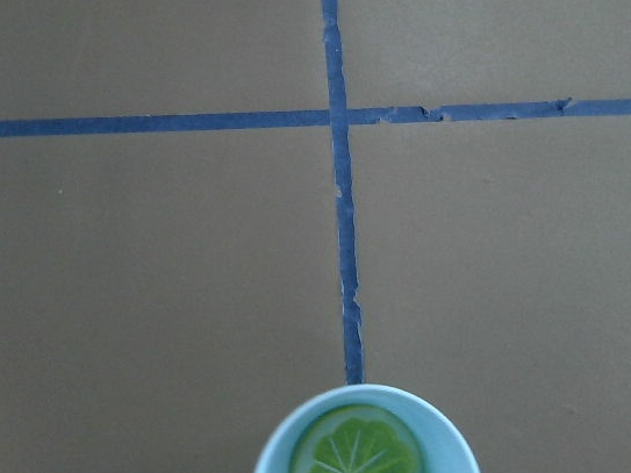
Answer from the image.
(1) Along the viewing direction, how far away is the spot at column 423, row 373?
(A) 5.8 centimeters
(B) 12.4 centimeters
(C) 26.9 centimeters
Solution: (C) 26.9 centimeters
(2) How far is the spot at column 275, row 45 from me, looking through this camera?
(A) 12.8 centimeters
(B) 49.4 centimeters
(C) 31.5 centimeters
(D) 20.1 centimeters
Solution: (C) 31.5 centimeters
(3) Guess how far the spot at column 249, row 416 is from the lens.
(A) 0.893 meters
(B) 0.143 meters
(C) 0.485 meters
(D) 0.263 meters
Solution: (D) 0.263 meters
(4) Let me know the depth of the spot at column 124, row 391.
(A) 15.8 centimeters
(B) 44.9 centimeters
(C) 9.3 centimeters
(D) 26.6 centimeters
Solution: (D) 26.6 centimeters
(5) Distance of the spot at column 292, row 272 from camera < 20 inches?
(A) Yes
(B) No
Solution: (A) Yes
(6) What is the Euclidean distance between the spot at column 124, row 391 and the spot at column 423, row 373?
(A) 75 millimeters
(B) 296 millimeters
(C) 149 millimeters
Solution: (C) 149 millimeters
